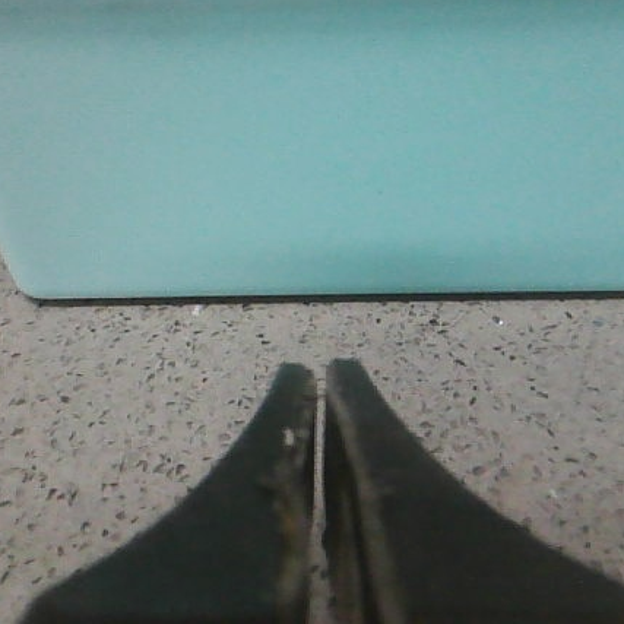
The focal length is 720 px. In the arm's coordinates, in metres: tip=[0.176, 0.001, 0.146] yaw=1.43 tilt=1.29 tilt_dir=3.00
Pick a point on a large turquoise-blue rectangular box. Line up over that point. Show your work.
Large turquoise-blue rectangular box: pixel (186, 108)
Where the gripper would land: (305, 596)
Gap right in the image ≈ -0.031 m
Gap up in the image ≈ 0.086 m
Image right, in the arm's axes = (cos(yaw), sin(yaw)) = (cos(1.43), sin(1.43)) = (0.140, 0.990)
Image up, in the arm's axes = (-sin(yaw), cos(yaw)) = (-0.990, 0.140)
Move = gap right × image right + gap up × image up = -0.031 × (0.140, 0.990) + 0.086 × (-0.990, 0.140) = (-0.089, -0.019) m
New position = tip + move = (0.176, 0.001) + (-0.089, -0.019) = (0.087, -0.018) m
Length of the move = √((-0.089)² + (-0.019)²) = 0.091 m
Already lined up (within 0.02 m)? 0.091 ≥ 0.02, so no
